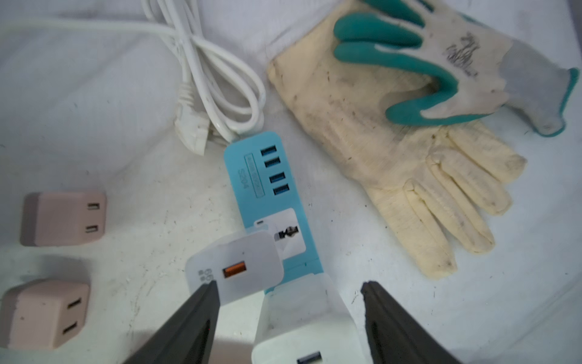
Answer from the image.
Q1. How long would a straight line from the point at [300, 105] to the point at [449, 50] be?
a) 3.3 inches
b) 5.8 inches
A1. b)

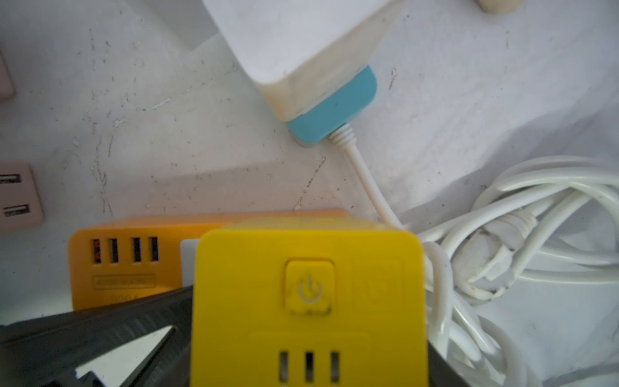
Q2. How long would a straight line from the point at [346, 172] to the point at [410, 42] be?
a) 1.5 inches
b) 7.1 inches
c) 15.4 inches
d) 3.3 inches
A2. d)

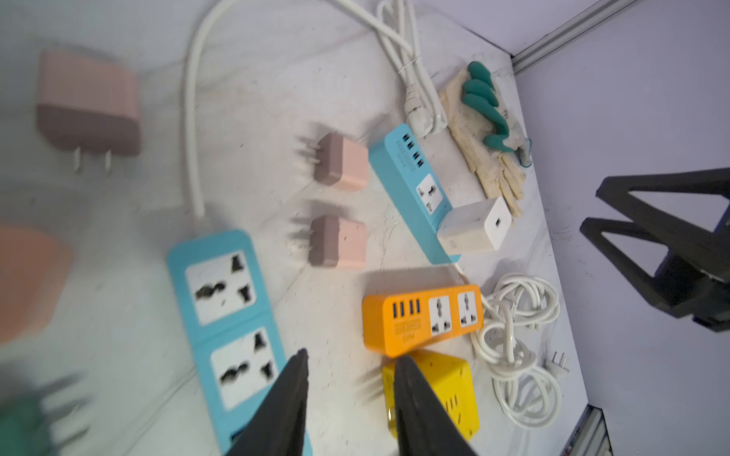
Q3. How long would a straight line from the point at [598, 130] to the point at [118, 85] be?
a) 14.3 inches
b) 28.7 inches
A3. b)

